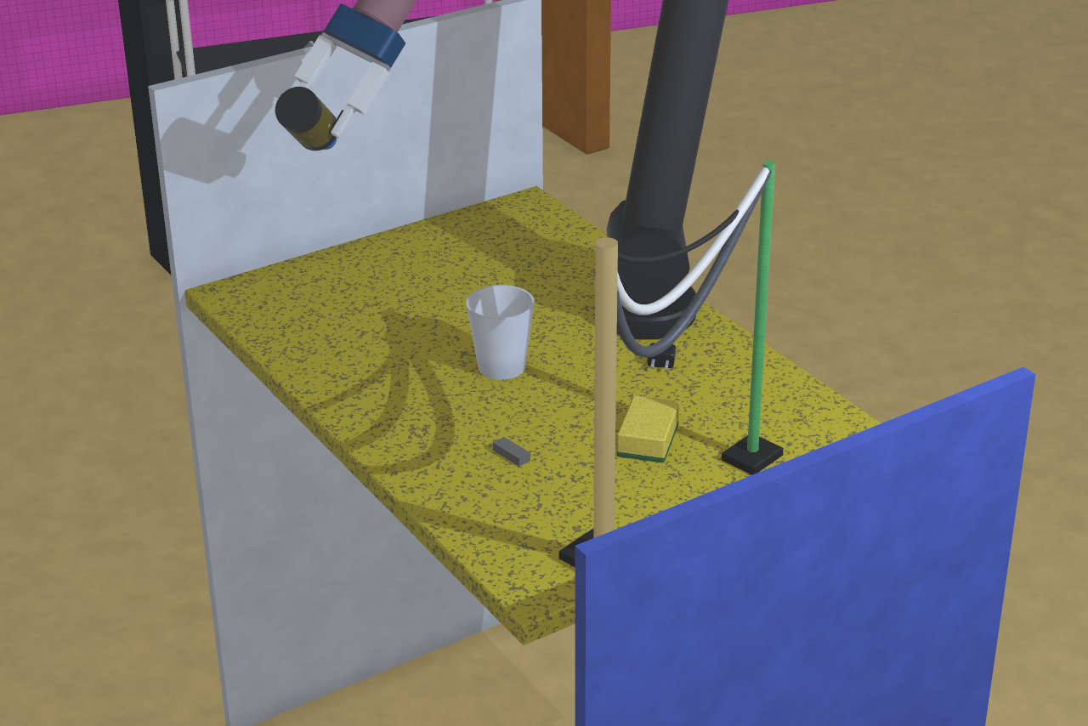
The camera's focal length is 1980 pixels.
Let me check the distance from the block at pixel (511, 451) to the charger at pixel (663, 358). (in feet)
1.0

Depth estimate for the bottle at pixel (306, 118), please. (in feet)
8.5

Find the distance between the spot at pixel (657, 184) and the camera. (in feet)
8.7

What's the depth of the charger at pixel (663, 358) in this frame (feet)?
8.8

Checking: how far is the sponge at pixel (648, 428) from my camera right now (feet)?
8.2

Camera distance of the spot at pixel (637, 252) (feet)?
8.9

